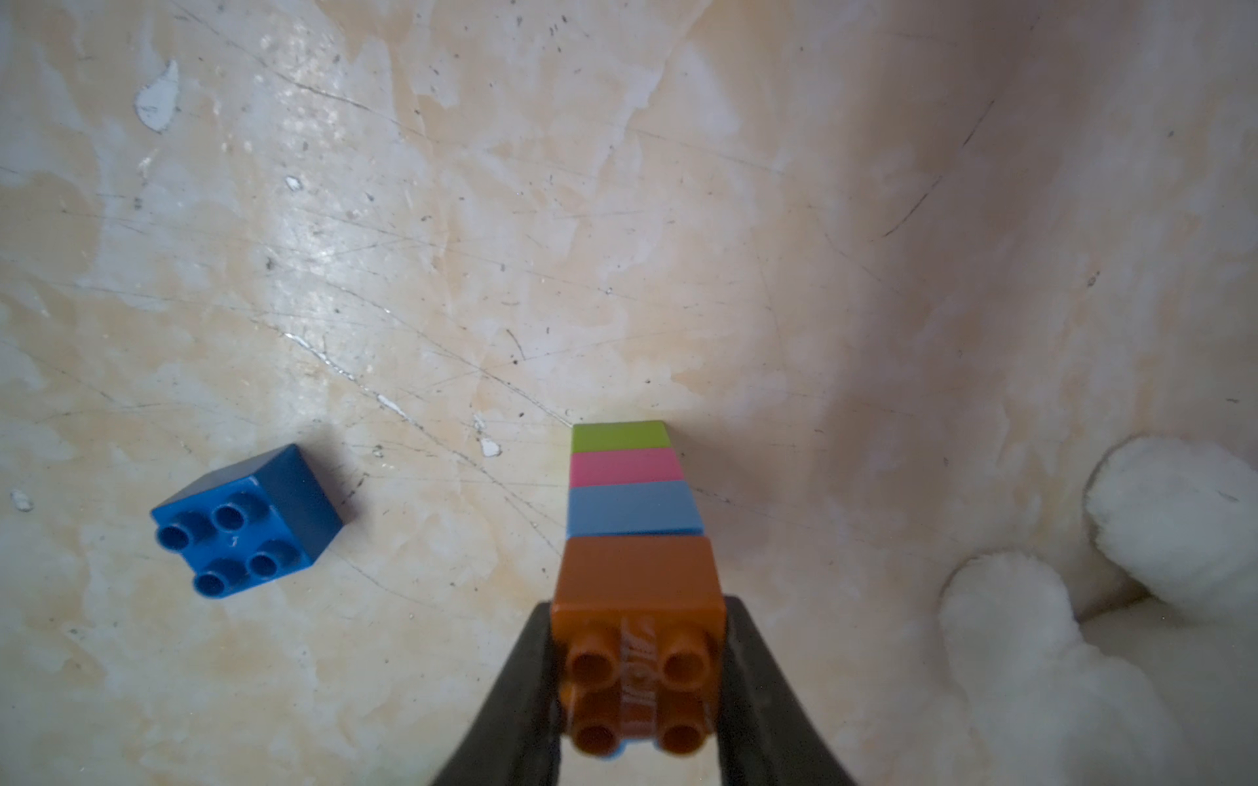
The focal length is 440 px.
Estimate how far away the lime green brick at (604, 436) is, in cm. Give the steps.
Actual size ≈ 3.1 cm
Endpoints: (571, 439), (667, 433)
Size in pixels = √((667 - 571)² + (439 - 433)²) = 96 px
Depth = focal length × actual size / size in pixels = 440 × 3.1 / 96 = 14.2 cm
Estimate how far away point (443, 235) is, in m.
0.128
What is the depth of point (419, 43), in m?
0.114
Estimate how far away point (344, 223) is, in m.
0.125
